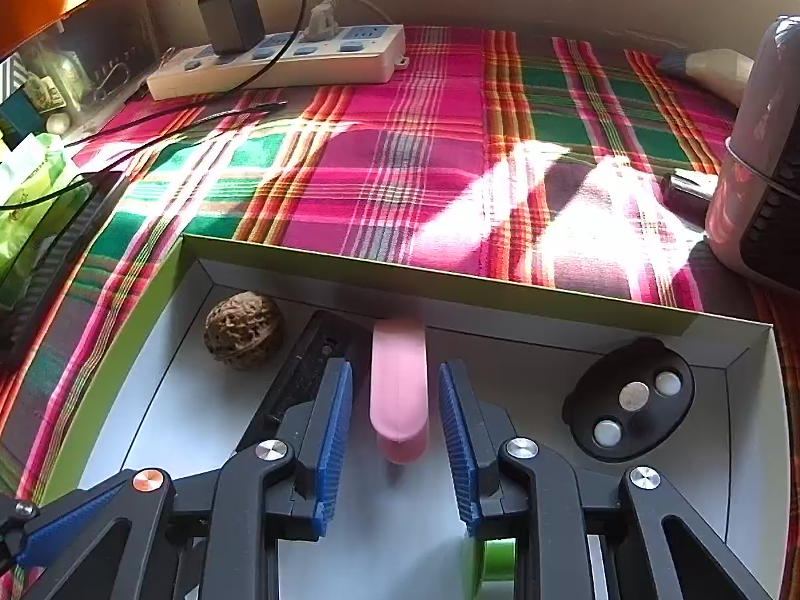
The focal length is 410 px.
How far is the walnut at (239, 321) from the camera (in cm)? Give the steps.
Real span ≈ 2.7 cm
Edges: (229, 297), (259, 365)
Span in the image = √((259 − 229)² + (365 − 297)²) = 74 px
Distance from the camera = focal length × real span / span in the image = 410 × 2.7 / 74 = 15.0 cm
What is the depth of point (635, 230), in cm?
18.0
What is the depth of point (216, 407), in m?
0.145
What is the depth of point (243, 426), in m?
0.140
